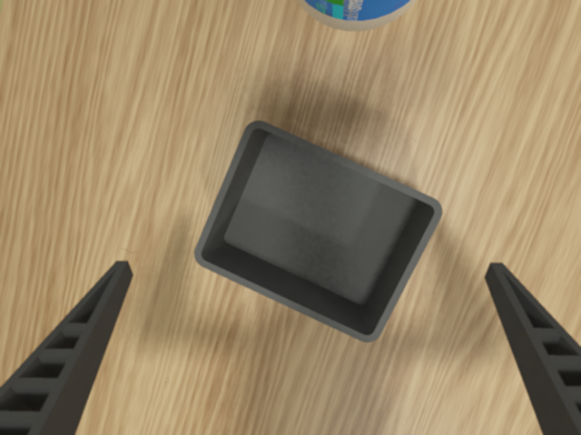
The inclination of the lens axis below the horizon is 80°.
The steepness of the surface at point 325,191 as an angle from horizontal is 0°.
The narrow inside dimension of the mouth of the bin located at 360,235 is 2.3 in.
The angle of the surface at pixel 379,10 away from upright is 0°.
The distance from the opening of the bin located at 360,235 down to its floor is 1.4 in.
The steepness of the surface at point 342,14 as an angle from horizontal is 90°.
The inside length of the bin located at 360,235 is 3.0 in.
